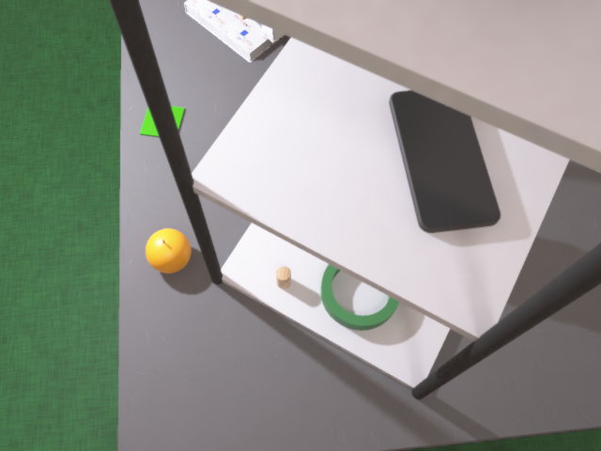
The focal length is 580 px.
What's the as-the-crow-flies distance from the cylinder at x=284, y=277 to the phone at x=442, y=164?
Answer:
277 mm
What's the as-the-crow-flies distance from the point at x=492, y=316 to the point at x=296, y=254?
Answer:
343 mm
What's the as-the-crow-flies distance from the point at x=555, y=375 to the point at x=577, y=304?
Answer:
102 mm
